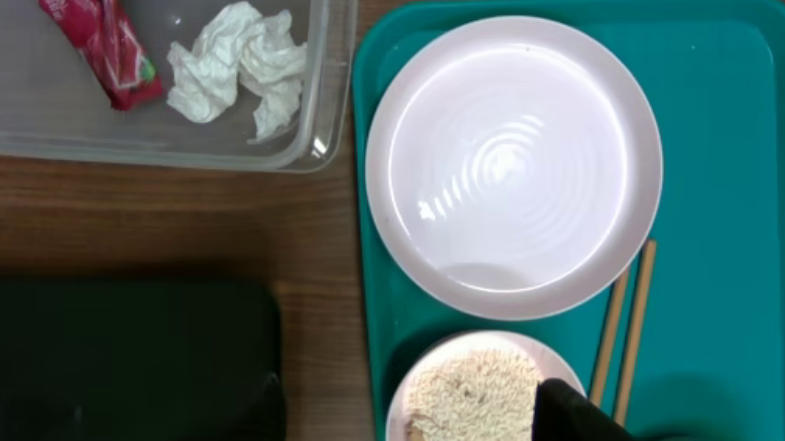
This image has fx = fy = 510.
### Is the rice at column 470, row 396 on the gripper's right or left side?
right

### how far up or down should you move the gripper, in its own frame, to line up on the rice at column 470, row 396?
down 16.9 cm

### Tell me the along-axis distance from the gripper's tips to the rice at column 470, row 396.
about 16.7 cm

